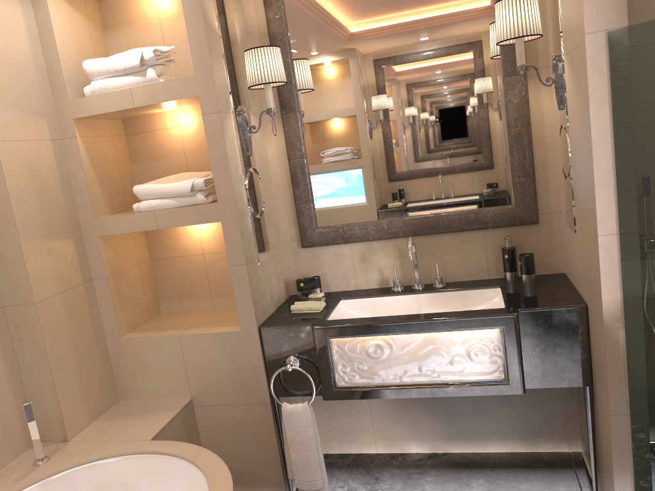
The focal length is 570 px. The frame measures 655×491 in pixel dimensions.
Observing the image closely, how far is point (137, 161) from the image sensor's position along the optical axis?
9.35ft

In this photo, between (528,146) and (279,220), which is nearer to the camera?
(528,146)

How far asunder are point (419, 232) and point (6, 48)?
190 centimetres

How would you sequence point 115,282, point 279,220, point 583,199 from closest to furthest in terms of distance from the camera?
point 583,199
point 115,282
point 279,220

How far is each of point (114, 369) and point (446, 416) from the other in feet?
5.30

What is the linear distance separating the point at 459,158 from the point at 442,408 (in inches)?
47.9

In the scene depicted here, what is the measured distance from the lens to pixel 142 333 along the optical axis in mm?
2674

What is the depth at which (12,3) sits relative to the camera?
230 centimetres

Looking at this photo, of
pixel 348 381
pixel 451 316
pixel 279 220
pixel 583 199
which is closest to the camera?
pixel 583 199

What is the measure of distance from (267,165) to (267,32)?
63cm

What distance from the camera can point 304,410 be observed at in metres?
2.41

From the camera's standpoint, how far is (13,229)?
221 cm

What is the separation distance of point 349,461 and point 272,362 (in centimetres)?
79

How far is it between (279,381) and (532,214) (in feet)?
4.44

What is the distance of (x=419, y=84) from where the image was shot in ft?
8.42

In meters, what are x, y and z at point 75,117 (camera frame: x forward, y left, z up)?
(2.46, 1.09, 0.56)

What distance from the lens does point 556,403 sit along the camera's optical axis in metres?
2.66

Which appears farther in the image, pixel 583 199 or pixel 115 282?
pixel 115 282

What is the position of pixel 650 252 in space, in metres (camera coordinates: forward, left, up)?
(3.85, -2.20, -0.05)

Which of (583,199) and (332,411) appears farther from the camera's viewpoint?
(332,411)

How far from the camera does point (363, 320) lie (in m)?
2.34

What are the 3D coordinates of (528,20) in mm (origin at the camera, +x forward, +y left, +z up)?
(2132, -754, 845)

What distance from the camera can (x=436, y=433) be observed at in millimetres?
2820
